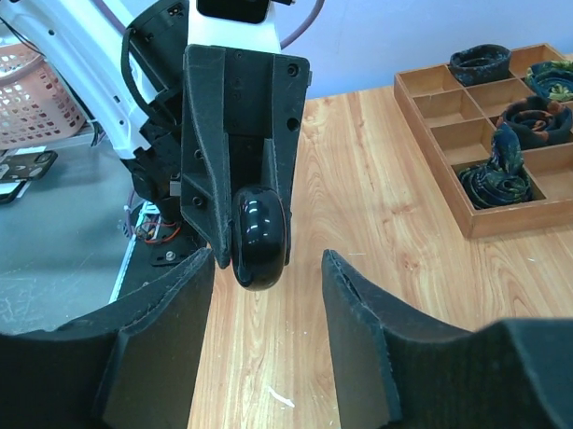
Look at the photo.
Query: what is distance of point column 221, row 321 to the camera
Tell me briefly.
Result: Close to 446mm.
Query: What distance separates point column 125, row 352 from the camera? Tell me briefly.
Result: Close to 63mm.
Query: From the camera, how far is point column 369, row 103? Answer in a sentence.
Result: I'd estimate 685mm.
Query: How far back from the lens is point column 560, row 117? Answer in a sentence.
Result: The depth is 480mm.
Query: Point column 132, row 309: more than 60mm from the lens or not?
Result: yes
